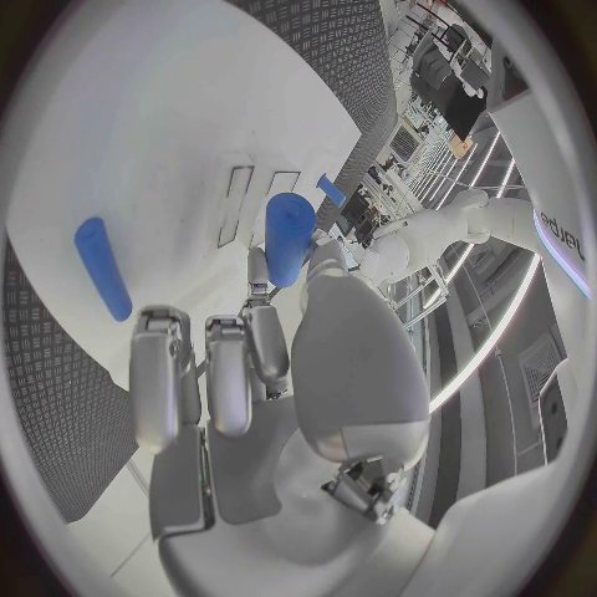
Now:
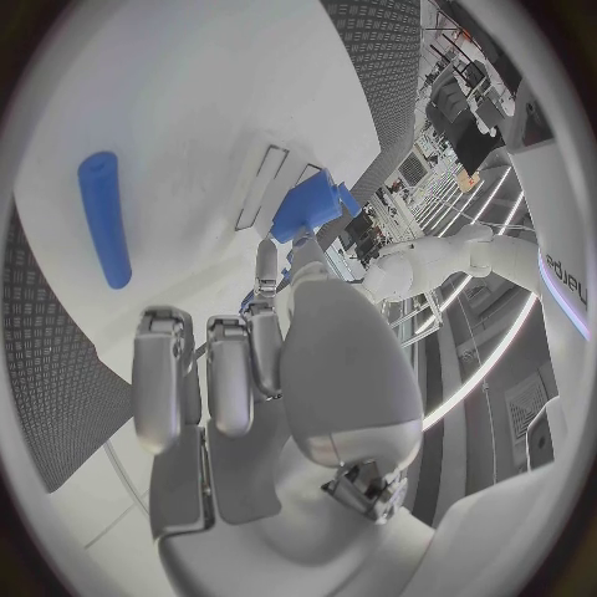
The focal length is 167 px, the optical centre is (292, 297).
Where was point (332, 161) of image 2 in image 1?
[307, 159]
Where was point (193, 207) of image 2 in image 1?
[176, 237]
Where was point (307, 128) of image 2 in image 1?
[271, 137]
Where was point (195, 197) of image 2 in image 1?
[176, 229]
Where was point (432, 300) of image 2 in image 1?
[436, 272]
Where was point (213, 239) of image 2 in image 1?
[200, 258]
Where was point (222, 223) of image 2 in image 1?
[205, 243]
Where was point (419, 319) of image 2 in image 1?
[427, 292]
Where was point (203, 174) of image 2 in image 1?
[179, 209]
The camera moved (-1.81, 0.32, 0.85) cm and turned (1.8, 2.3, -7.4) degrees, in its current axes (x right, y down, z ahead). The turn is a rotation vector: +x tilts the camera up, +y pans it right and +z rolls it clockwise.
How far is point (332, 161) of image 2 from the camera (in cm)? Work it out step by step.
Same point in image 1: (307, 159)
Lens distortion: too large to triangulate
Depth ≈ 15.9 cm
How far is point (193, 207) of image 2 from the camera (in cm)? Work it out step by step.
Same point in image 1: (176, 237)
Lens distortion: too large to triangulate
Depth ≈ 8.0 cm
